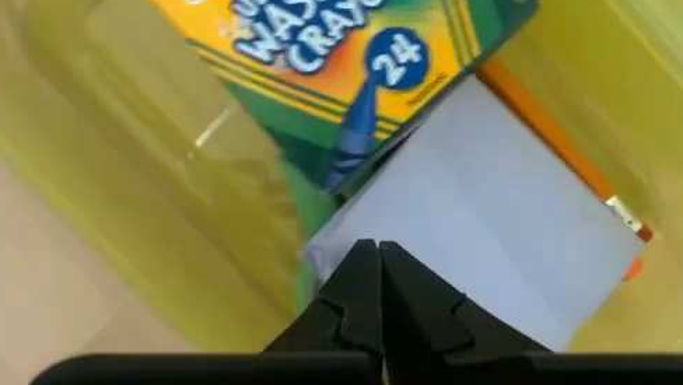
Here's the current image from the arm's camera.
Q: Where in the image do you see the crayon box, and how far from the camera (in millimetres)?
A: (314,10), 107 millimetres
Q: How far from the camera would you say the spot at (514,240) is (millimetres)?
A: 131
